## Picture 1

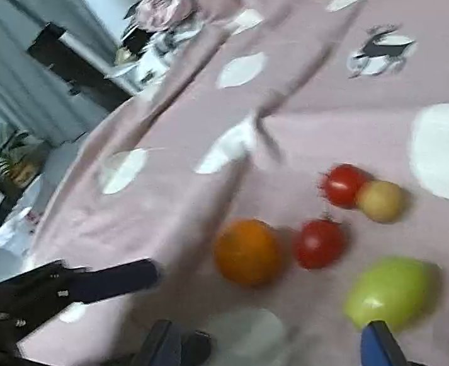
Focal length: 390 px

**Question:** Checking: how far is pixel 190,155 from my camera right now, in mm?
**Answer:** 408

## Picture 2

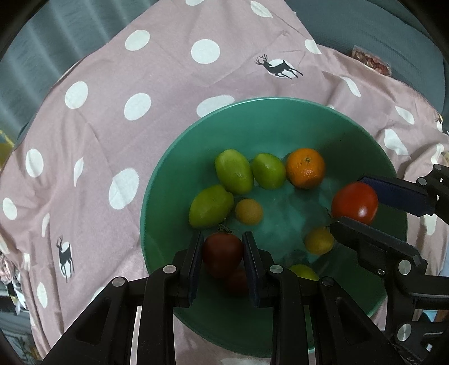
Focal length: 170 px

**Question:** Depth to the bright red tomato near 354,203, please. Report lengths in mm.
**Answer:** 73

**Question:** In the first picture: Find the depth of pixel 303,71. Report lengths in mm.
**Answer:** 376

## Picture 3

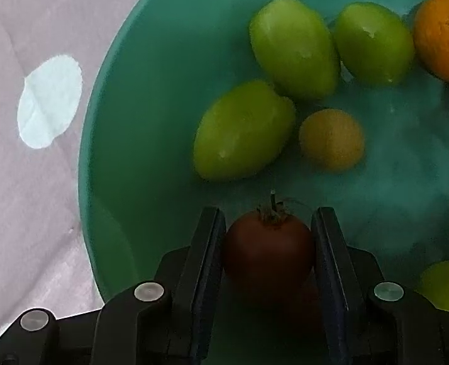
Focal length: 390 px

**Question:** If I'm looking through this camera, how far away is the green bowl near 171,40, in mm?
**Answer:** 148

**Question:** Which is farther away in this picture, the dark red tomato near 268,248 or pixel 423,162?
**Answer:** pixel 423,162

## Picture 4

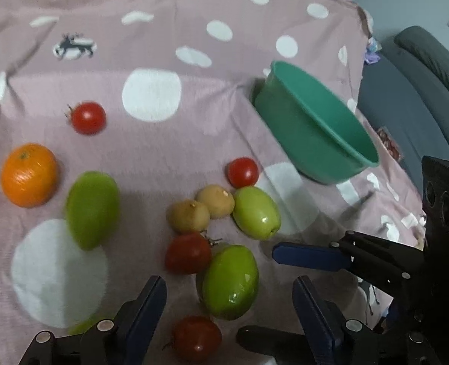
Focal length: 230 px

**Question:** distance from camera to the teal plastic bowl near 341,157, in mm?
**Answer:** 239

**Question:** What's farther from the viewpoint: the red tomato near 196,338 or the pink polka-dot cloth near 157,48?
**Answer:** pink polka-dot cloth

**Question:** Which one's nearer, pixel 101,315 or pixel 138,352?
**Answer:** pixel 138,352

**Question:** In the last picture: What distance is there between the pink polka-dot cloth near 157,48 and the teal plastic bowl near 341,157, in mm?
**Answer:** 323

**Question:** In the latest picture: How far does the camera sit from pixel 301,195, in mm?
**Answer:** 211

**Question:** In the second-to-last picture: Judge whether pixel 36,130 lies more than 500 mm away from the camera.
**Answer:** No.

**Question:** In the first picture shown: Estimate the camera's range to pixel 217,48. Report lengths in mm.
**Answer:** 575

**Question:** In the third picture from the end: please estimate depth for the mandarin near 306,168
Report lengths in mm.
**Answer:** 153

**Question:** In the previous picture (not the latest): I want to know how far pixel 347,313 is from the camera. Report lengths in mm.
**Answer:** 76

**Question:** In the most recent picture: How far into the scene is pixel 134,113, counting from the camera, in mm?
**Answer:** 221

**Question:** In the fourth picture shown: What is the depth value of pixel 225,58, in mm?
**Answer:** 418

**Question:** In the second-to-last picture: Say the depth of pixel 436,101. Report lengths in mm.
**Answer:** 156

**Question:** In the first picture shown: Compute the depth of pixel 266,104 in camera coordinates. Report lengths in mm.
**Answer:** 333

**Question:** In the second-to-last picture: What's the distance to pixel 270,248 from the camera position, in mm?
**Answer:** 107

